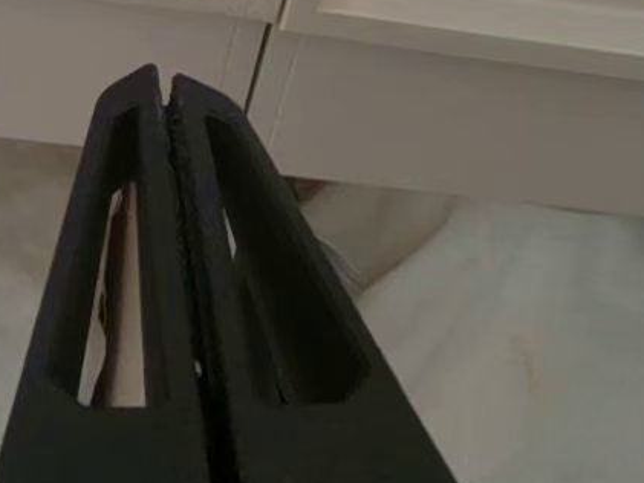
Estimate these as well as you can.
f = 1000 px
**Question:** Let me know whether pixel (311, 89) is farther from the camera than 40 cm.
[1] No
[2] Yes
**Answer:** 2

**Question:** For this image, determine the depth of pixel (476, 280).
[1] 149.8 cm
[2] 77.9 cm
**Answer:** 2

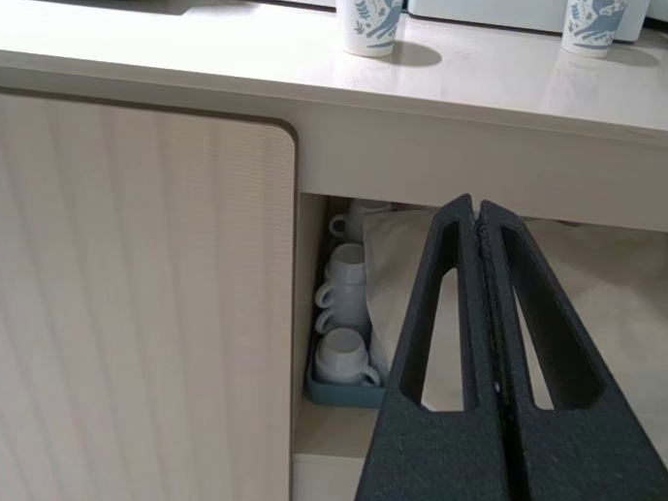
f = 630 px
**Question:** Let me know whether the cloth-covered open shelf @ (654, 345) is farther from the camera than 50 cm.
[1] Yes
[2] No
**Answer:** 1

**Question:** For this image, determine the depth of pixel (279, 458).
[1] 158.2 cm
[2] 312.0 cm
[3] 80.2 cm
[4] 40.7 cm
**Answer:** 3

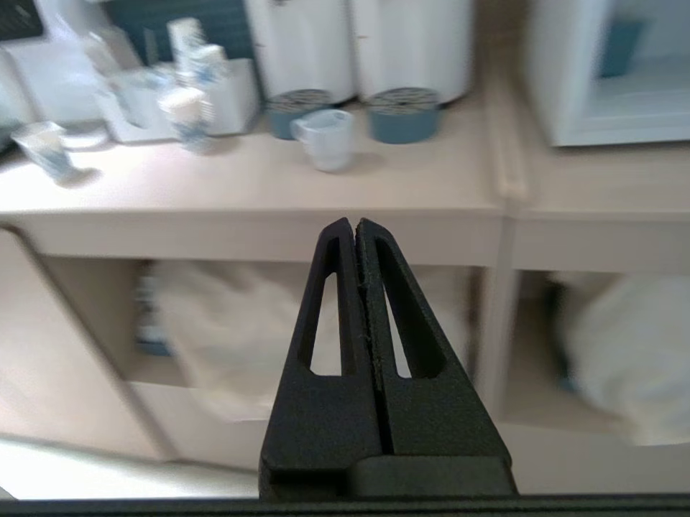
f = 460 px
**Question:** Let me know whether pixel (302, 211) is farther from the camera than 160 cm.
[1] No
[2] Yes
**Answer:** 1

**Question:** For this image, determine the depth of pixel (619, 238).
[1] 29.3 cm
[2] 60.0 cm
**Answer:** 2

